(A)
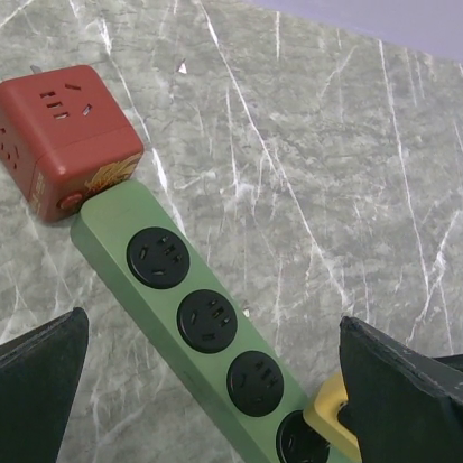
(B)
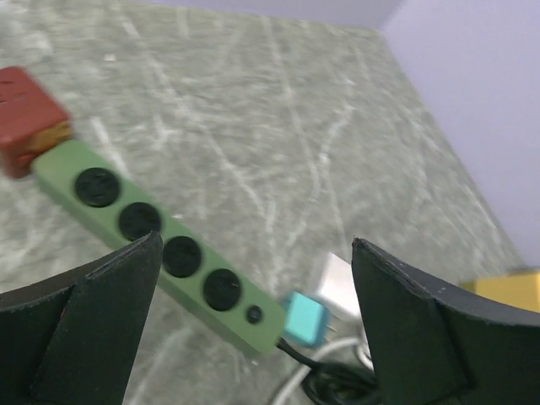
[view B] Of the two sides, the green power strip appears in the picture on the left.
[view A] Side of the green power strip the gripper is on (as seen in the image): right
